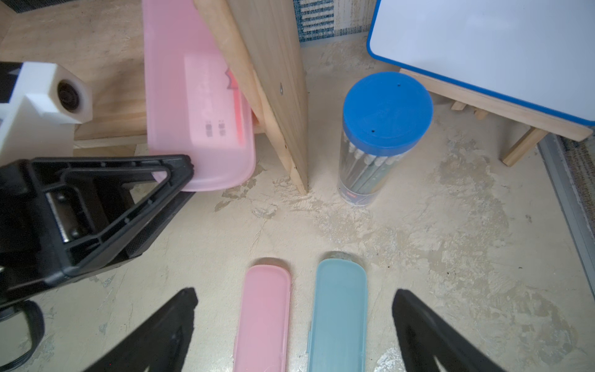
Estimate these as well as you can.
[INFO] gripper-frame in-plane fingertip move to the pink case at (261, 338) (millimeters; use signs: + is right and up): -51, -250
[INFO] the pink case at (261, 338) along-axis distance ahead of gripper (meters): 0.124
